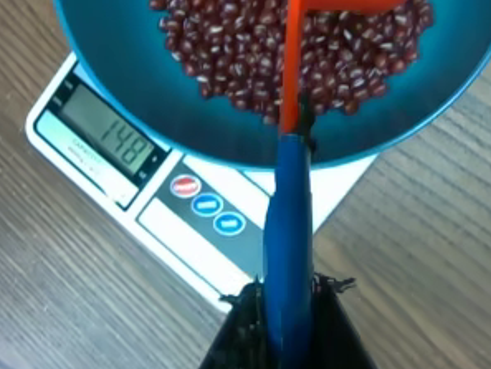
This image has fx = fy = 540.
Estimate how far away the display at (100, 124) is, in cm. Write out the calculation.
Real size ≈ 5.0 cm
Edges: (70, 99), (143, 161)
Size in the image = √((143 − 70)² + (161 − 99)²) = 96 px
Depth = focal length × real size ÷ size in the image = 540 × 5.0 ÷ 96 = 28.1 cm
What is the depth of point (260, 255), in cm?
25.9
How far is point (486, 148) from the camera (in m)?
0.270
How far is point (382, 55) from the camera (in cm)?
23.0
